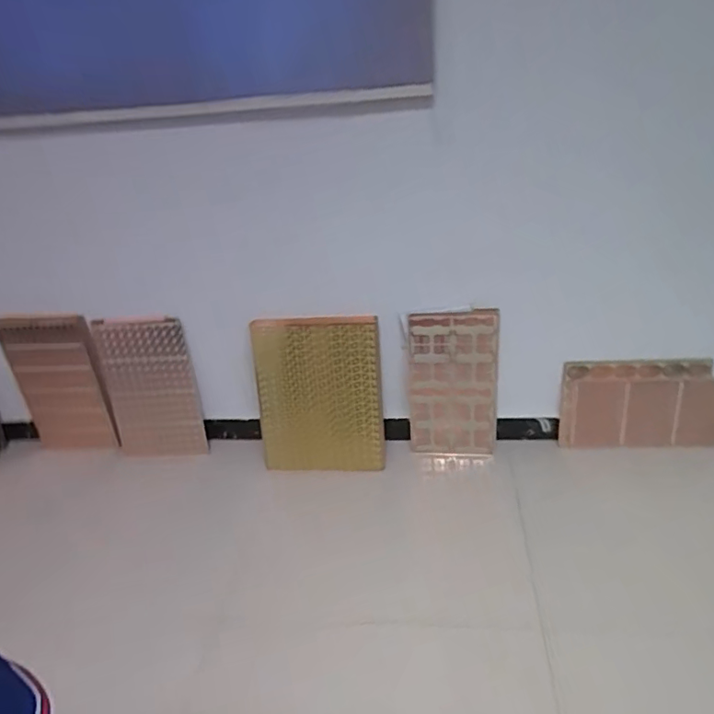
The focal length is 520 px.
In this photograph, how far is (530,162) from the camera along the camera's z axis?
141.7 cm

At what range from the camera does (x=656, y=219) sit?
1372mm

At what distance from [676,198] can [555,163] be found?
317mm

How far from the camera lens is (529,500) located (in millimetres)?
1691

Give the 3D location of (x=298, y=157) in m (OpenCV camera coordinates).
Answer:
(-0.160, -0.548, 1.466)

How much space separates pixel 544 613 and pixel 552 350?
798mm

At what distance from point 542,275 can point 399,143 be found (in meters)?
0.558

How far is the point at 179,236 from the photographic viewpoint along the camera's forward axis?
1708 mm

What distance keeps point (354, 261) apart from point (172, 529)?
112.4 centimetres

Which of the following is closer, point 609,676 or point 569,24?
point 569,24

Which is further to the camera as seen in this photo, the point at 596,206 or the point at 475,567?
the point at 475,567

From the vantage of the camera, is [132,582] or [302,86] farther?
[132,582]

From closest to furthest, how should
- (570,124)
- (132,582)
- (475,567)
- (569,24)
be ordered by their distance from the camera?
(569,24)
(570,124)
(475,567)
(132,582)

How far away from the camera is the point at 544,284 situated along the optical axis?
1549 millimetres

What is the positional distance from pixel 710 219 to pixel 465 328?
2.266 ft

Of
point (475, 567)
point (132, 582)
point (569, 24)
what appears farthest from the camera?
point (132, 582)

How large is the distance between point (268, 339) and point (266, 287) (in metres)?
0.270

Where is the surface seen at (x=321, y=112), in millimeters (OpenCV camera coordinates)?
(-86, -599, 1306)

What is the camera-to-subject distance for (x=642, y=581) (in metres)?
1.487

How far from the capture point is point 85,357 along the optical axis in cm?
170.3

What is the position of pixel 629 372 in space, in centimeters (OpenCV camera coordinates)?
(83.4, 4.7, 157.7)

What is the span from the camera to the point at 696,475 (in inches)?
63.10

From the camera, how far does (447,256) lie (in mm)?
1600
